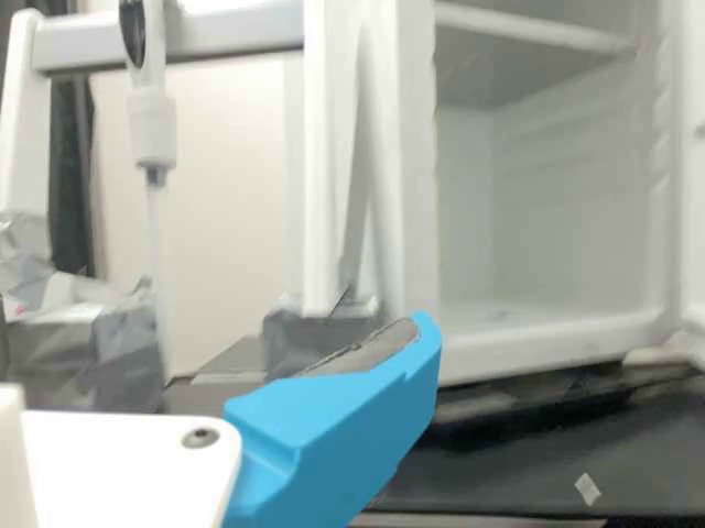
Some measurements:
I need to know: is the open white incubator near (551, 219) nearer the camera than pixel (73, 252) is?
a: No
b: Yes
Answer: b
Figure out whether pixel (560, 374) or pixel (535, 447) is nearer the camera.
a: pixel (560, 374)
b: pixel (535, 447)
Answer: b
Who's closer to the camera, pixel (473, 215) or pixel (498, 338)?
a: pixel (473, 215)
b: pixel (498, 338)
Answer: b
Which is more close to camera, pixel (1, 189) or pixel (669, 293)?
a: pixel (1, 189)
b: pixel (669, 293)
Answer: a
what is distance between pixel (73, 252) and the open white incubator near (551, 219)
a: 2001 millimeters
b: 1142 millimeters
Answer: b
